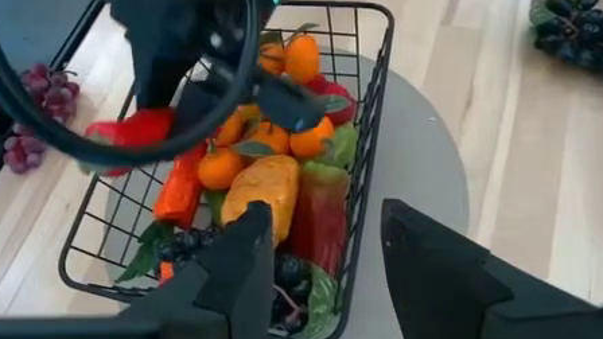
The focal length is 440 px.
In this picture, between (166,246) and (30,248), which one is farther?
(30,248)

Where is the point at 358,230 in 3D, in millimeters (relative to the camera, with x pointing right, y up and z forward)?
(38, -42, 300)

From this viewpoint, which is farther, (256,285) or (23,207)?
(23,207)

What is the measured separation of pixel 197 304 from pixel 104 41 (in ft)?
2.054

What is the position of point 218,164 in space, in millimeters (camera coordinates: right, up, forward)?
(-75, 4, 390)

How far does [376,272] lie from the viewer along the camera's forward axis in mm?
409

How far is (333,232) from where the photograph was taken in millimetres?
361

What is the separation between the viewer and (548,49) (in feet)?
1.481

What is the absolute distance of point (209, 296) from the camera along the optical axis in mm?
62

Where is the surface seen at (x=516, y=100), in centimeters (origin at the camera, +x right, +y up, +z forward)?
(22.1, 7.2, 45.5)

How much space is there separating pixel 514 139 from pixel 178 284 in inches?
17.37

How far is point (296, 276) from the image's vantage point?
11.81 inches

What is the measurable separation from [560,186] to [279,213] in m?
0.267

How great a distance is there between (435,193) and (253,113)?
0.193 metres

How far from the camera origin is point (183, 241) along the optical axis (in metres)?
0.327

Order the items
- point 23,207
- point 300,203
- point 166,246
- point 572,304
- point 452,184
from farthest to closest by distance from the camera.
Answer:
point 23,207
point 452,184
point 300,203
point 166,246
point 572,304

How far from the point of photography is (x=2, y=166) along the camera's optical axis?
1.753ft

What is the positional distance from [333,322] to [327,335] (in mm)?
11

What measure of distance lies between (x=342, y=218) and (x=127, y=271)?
0.200 meters

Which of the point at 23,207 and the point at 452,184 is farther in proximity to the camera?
the point at 23,207

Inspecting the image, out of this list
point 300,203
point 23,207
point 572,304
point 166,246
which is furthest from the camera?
point 23,207

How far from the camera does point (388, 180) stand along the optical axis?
0.442 metres

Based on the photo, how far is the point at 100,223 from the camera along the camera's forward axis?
473mm
